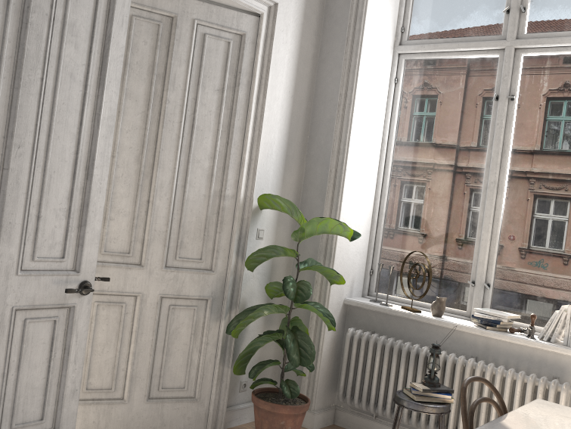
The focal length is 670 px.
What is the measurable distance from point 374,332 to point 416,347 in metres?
0.43

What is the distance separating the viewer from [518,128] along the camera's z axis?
4646 mm

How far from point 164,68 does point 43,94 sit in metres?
1.07

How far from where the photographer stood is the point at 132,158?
4131mm

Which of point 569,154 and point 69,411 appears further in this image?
point 569,154

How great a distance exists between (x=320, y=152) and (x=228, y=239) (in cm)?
102

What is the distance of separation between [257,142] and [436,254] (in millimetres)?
1553

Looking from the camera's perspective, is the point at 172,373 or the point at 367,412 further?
the point at 367,412

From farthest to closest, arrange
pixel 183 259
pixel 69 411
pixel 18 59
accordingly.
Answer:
1. pixel 183 259
2. pixel 69 411
3. pixel 18 59

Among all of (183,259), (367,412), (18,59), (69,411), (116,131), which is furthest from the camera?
(367,412)

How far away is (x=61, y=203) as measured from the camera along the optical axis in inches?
135

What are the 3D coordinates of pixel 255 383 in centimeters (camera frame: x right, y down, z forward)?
(-20, 111, 446)

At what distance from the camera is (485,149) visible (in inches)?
188

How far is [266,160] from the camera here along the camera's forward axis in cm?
468

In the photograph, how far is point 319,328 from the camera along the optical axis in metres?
4.88

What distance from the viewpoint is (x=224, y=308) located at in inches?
177

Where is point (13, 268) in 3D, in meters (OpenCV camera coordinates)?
(-1.33, 0.27, 3.23)

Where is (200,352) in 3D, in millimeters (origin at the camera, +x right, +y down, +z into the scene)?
(-569, 914, 4458)

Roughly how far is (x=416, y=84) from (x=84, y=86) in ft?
8.70

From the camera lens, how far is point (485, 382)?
122 inches

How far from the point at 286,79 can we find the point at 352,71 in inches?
19.5

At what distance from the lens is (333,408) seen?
198 inches

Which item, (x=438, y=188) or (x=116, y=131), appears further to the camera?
(x=438, y=188)
